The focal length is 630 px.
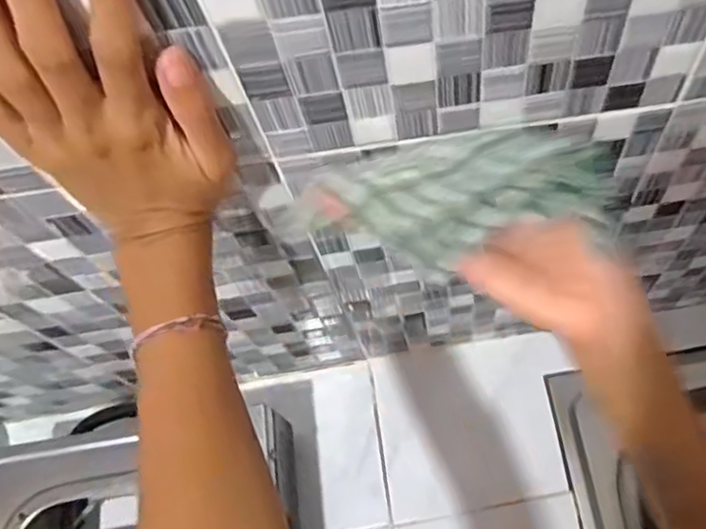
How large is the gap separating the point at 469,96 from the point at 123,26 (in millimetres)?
171

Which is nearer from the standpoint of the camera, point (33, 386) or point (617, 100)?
point (617, 100)

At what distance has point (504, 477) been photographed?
25.51 inches

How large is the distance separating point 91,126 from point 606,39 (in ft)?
0.844

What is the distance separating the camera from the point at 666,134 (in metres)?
0.397

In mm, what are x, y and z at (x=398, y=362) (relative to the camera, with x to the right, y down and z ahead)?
(59, 115, 727)

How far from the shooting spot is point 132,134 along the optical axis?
329mm

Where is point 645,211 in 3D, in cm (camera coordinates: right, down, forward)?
(24.0, -4.3, 48.1)

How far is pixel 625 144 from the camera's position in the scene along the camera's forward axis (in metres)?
0.402

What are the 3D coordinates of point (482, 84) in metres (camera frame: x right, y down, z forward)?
(0.075, -0.098, 0.347)

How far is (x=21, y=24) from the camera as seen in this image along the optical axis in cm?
28.2

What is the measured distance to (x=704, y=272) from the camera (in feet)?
2.018

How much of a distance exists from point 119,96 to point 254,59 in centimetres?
6.3

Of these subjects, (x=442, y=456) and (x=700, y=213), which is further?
(x=442, y=456)

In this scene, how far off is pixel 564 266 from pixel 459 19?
0.132 meters

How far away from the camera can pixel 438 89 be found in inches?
13.77

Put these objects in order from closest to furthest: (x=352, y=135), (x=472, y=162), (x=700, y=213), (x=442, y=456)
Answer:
(x=472, y=162) < (x=352, y=135) < (x=700, y=213) < (x=442, y=456)

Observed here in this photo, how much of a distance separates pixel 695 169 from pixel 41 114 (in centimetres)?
40.8

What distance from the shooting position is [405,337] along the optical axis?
0.686m

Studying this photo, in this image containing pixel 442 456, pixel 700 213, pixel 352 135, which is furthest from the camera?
pixel 442 456

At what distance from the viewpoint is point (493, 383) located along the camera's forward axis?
2.255ft

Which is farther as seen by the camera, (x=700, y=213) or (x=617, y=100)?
(x=700, y=213)

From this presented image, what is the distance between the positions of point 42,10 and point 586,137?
11.33 inches
